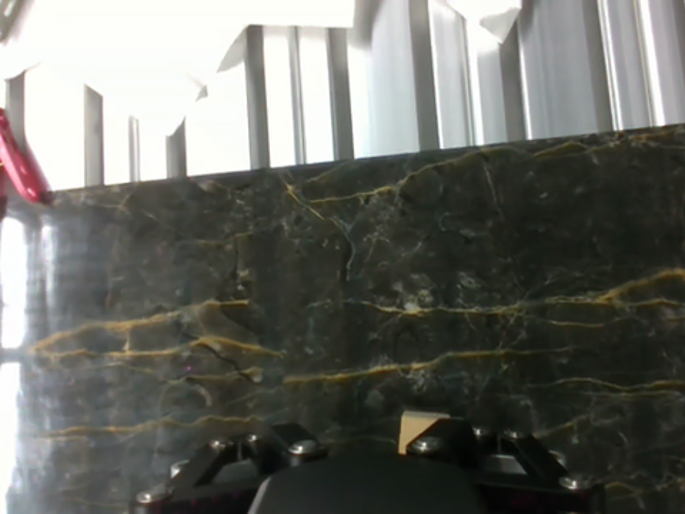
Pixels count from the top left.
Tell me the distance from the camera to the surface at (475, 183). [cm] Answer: The depth is 28.4 cm.
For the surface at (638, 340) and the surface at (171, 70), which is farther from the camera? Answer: The surface at (171, 70) is farther.
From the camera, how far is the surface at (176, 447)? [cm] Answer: 28.8 cm from the camera.
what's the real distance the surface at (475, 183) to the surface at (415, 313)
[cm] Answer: They're about 6.4 cm apart.
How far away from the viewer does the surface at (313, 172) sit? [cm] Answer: 29.6 cm, roughly.
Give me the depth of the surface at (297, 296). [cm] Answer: That's 28.9 cm.
